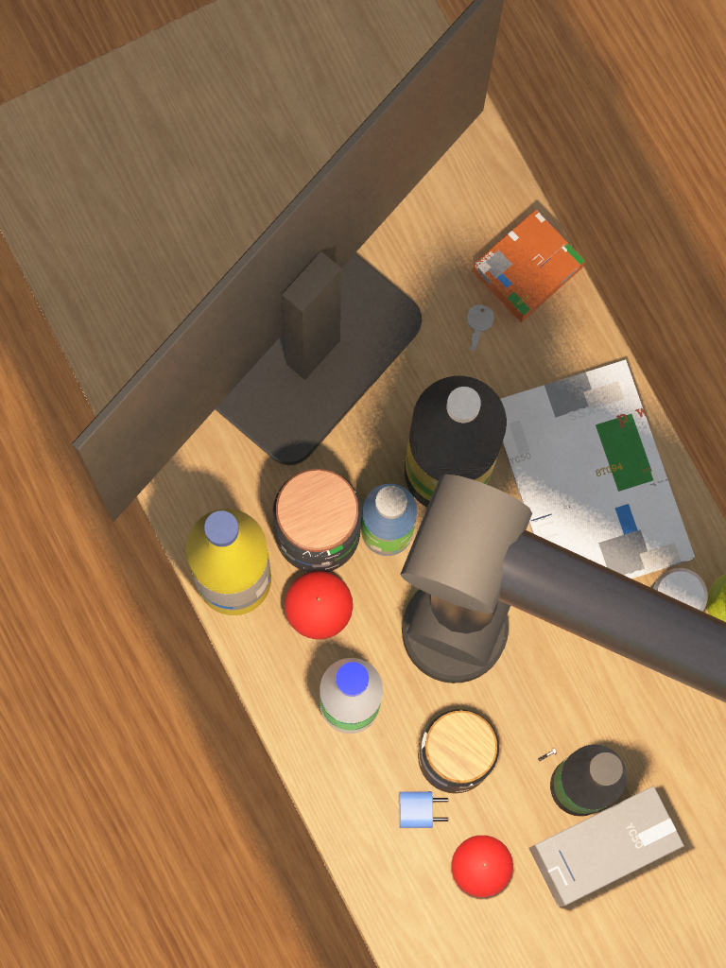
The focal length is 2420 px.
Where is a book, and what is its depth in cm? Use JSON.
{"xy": [595, 472], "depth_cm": 246.7}
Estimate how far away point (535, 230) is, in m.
2.50
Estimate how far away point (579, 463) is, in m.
2.47
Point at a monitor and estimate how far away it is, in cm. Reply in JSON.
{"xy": [300, 292], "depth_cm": 222.4}
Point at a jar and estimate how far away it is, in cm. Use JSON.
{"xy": [317, 520], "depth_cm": 233.5}
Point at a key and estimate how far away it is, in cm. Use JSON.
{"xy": [479, 321], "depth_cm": 250.7}
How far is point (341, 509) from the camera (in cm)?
233.7
